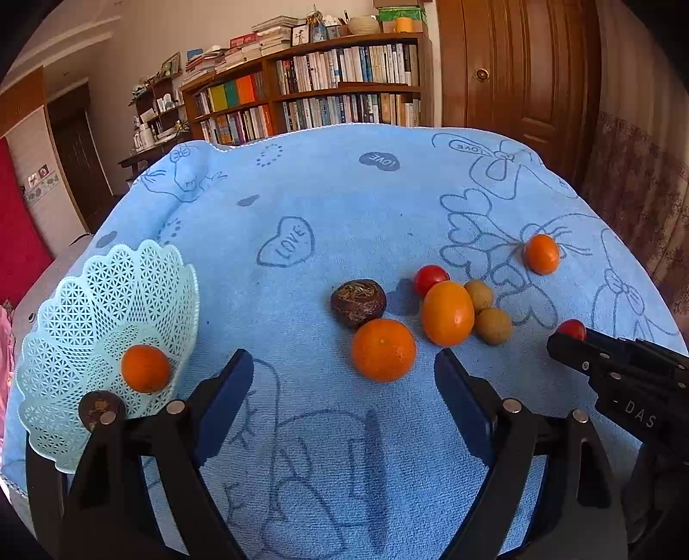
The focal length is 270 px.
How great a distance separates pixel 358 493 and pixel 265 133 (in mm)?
1691

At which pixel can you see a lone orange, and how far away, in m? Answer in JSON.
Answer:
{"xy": [541, 254], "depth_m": 0.193}

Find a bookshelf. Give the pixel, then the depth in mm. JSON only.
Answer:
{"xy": [323, 95], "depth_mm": 1104}

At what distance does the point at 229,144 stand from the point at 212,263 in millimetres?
1712

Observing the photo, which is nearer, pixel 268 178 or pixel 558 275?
pixel 558 275

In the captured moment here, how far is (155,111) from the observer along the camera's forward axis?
1.579 meters

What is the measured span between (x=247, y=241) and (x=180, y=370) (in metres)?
0.177

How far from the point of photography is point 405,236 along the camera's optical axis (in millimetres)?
255

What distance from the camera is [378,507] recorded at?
0.100 m

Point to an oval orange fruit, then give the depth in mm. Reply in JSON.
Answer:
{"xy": [447, 312], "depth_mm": 157}

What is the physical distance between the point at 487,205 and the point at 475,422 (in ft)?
0.964

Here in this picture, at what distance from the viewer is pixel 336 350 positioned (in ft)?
0.581

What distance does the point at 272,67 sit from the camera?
1038 mm

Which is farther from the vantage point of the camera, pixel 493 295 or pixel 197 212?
pixel 197 212

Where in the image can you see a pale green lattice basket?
[86, 302]

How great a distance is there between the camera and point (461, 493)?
0.098m

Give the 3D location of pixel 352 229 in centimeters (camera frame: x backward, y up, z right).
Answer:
(-26.9, 5.4, 1.1)

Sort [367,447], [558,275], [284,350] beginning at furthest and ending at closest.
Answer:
[558,275], [284,350], [367,447]

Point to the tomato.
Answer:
[572,330]

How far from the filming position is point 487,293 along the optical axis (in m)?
0.174

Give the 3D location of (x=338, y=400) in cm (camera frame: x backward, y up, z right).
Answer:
(-15.1, -7.2, -0.2)

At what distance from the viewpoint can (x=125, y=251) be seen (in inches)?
7.78

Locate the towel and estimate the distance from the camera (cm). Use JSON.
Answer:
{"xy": [323, 194], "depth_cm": 32.4}
